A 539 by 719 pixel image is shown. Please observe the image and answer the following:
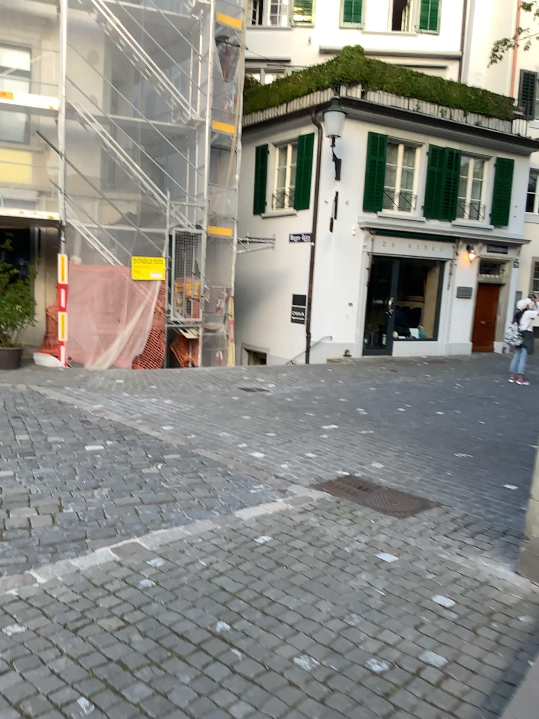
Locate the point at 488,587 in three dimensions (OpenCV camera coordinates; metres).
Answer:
(1.20, 1.28, 3.28)

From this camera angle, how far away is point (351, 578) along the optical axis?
3316 millimetres

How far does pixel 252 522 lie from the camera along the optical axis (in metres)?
4.09

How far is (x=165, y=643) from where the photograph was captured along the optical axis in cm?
261

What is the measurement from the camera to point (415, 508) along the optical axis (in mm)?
4430

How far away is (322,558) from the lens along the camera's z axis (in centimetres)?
356

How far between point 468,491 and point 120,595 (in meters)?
2.93

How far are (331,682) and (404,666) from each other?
0.35 m

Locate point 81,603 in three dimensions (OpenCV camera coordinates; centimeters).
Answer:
(-90, 122, 290)

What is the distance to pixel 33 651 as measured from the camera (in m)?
2.48

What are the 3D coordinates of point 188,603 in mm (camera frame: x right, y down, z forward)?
(-397, 1245, 2965)

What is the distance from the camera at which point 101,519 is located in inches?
156

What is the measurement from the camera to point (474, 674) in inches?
97.4

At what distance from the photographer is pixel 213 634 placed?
106 inches
